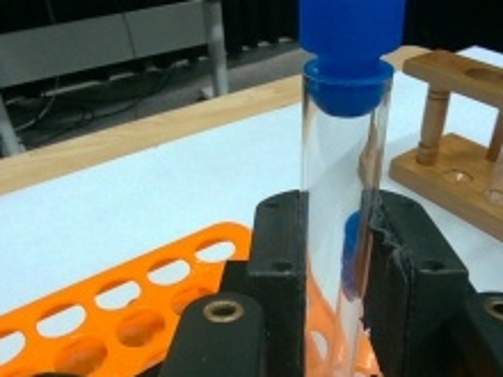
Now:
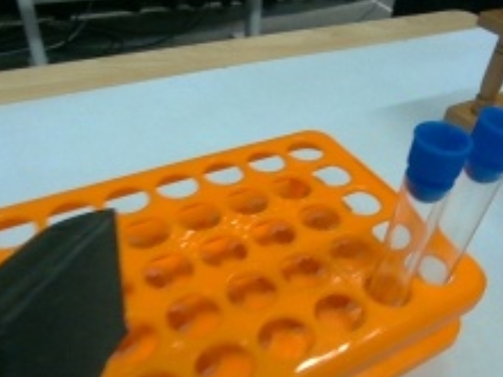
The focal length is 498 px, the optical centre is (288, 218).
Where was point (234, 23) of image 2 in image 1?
[203, 79]
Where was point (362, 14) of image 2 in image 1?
hidden
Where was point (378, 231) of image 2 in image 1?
hidden
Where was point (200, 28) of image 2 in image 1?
[169, 88]
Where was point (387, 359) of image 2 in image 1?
out of view
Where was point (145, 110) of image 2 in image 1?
[66, 209]
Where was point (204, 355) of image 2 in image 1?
out of view
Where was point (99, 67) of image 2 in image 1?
[28, 162]
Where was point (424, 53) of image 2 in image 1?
hidden
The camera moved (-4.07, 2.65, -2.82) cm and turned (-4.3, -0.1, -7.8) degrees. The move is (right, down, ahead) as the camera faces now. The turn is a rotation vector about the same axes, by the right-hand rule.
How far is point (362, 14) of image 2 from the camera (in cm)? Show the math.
In image 1: hidden, so can't triangulate
Depth by eye ≈ 241.2 cm
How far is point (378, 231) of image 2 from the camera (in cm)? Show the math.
In image 1: hidden, so can't triangulate
Depth by eye ≈ 21.4 cm
